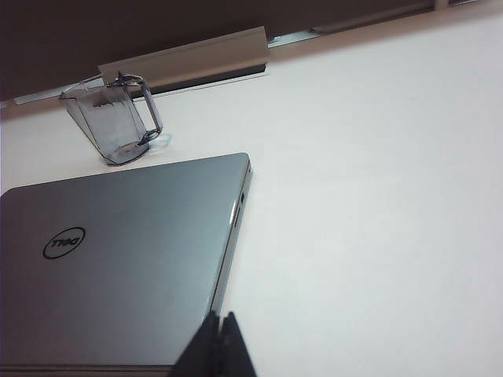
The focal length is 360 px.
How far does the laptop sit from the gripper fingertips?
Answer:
Estimated at 22.6 centimetres.
